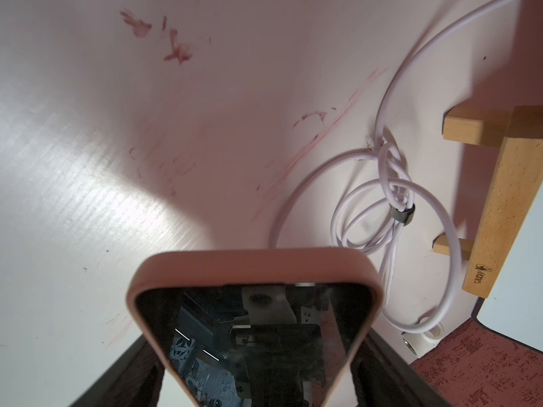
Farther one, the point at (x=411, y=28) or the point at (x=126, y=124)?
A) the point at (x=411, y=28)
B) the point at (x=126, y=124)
A)
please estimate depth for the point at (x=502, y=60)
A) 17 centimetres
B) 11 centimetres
A)
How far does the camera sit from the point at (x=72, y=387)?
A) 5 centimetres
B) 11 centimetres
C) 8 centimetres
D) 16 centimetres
D)
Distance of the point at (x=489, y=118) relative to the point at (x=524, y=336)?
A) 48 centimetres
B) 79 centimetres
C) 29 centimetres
C)
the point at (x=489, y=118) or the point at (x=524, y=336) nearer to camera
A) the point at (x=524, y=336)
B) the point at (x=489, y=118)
B)
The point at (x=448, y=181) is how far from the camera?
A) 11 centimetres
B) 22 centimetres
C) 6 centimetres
B)
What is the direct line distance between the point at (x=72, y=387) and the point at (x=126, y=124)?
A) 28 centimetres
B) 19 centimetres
B)
